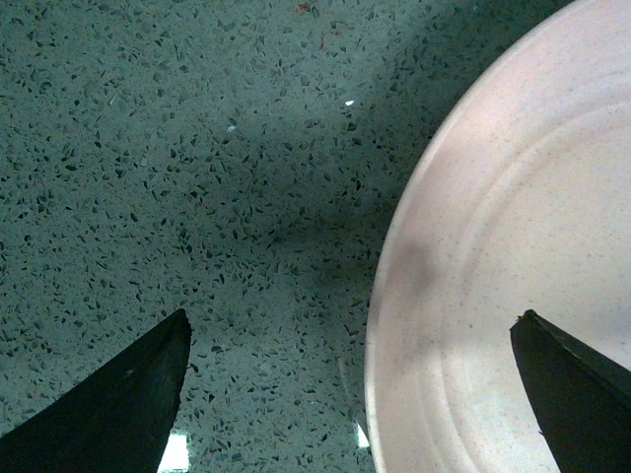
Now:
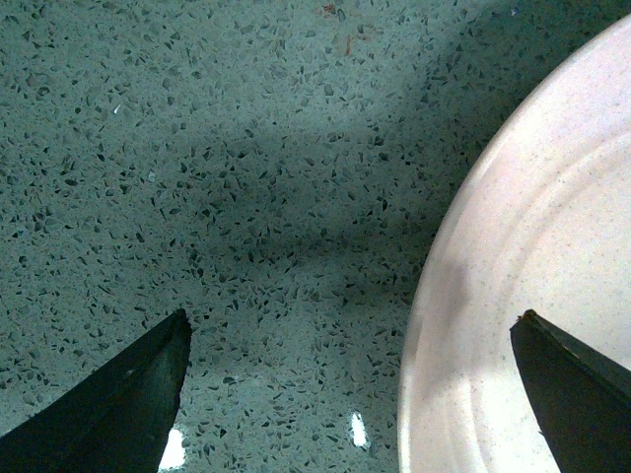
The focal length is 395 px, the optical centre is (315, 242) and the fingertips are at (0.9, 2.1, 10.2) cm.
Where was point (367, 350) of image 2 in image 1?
[344, 321]
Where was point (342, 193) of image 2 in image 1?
[318, 175]
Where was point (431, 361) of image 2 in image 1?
[400, 326]
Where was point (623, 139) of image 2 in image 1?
[578, 122]
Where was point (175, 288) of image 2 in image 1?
[166, 263]
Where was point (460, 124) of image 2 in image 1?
[428, 110]
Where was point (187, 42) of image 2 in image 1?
[175, 40]
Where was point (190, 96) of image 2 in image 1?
[179, 88]
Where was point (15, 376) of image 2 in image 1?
[21, 345]
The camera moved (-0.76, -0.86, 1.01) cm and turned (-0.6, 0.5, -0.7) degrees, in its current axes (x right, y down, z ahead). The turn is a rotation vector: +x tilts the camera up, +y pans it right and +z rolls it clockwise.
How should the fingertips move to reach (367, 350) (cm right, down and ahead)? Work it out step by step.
Same point in image 1: (344, 321)
Lens distortion: small
Without the rotation = (344, 321) rotated by (0.6, -0.5, 0.7) degrees = (340, 317)
Parallax in y = 317 - 350 = -33 px
Pixels from centre = 317 - 242 = 75 px
Depth = (focal length * move down - pixels from centre * move ahead) / parallax = (395 * (-0.86) - 75 * 1.01) / (-33) = (-339.7 - 75.75) / (-33) = -415.45 / (-33) = 12.6 cm
Right of the camera = (x - centre x) * depth / focal length = (367 - 315) * 12.6 / 395 = 1.7 cm
Down from the camera = (y - centre y) * depth / focal length = (350 - 242) * 12.6 / 395 = 3.4 cm
Offset = (right, down, depth) - fingertips = (1.7, 3.4, 12.6) - (0.9, 2.1, 10.2) = (0.8, 1.3, 2.4) cm
If I closed now, would that point be between the fingertips? no
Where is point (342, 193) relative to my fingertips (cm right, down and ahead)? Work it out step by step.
Same point in image 1: (318, 175)
Lens distortion: small
Without the rotation = (318, 175) rotated by (0.6, -0.5, 0.7) degrees = (315, 171)
Parallax in x = 315 - 342 = -27 px
Pixels from centre = 315 - 315 = 0 px
Depth = (focal length * move right - pixels from centre * move ahead) / parallax = (395 * (-0.76) - 0 * 1.01) / (-27) = (-300.2 - 0) / (-27) = -300.2 / (-27) = 11.1 cm
Right of the camera = (x - centre x) * depth / focal length = (342 - 315) * 11.1 / 395 = 0.8 cm
Down from the camera = (y - centre y) * depth / focal length = (193 - 242) * 11.1 / 395 = -1.4 cm
Offset = (right, down, depth) - fingertips = (0.8, -1.4, 11.1) - (0.9, 2.1, 10.2) = (-0.1, -3.5, 0.9) cm
If I closed now, would that point be between the fingertips? no
